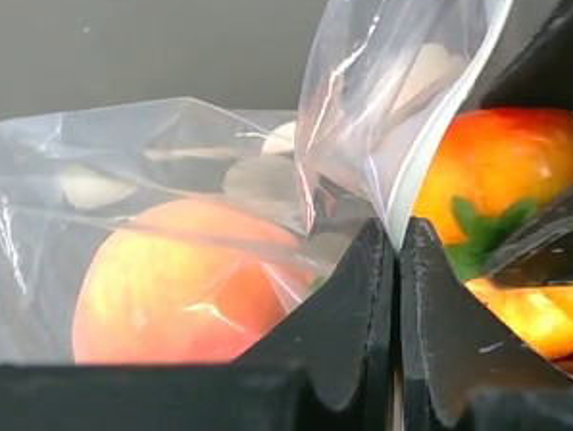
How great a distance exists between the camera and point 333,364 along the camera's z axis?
84 millimetres

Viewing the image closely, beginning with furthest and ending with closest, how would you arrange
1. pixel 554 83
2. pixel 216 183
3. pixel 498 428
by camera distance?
pixel 216 183 → pixel 554 83 → pixel 498 428

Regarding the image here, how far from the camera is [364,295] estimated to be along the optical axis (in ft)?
0.352

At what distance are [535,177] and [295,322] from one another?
12.4cm

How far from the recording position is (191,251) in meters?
0.232

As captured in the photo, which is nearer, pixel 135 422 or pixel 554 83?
pixel 135 422

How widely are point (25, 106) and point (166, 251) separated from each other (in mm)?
115

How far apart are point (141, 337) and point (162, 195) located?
80 millimetres

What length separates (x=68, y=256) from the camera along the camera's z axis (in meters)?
0.290

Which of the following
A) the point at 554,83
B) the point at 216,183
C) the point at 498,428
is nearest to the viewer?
the point at 498,428

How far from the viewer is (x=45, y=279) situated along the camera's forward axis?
289mm

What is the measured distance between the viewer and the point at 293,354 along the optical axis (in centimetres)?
8.7

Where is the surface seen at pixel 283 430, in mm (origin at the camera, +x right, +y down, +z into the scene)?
(0, 10, 37)

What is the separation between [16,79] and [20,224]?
61 millimetres

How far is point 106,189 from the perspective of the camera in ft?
0.967

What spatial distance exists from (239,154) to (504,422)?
0.851ft

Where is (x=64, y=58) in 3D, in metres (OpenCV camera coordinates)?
(-0.089, -0.064, 0.313)

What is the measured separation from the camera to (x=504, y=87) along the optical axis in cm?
21.5

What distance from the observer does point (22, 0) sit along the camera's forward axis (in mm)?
323

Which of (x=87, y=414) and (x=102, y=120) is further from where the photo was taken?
(x=102, y=120)

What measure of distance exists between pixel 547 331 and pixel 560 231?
0.129 ft

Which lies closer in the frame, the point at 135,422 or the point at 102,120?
the point at 135,422

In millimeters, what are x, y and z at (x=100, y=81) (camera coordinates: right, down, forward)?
(-73, -54, 308)
